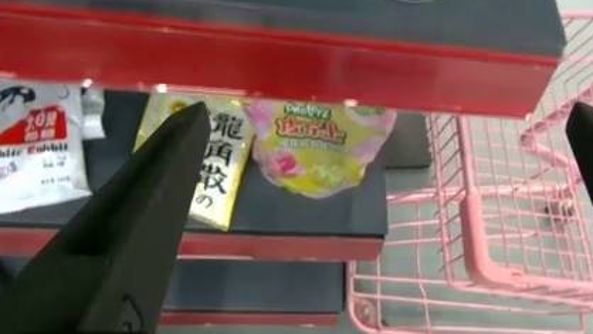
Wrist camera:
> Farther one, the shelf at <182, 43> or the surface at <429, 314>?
the surface at <429, 314>
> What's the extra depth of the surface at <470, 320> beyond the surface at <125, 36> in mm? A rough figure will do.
820 millimeters
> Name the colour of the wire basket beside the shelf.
The wire basket is pink.
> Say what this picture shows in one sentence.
Three packets of packaged goods lie on a dark shelf with red edges, next to a pink wire basket or cart.
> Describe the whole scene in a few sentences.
A dark shelf with red edging holds a white packet with a rabbit design on the left, a yellow packet with large black characters in the middle, and a pink and yellow packet on the right. A pink wire basket or cart stands to the right of the shelf over a pale floor. Dark gripper fingers reach into view from the left and right edges.
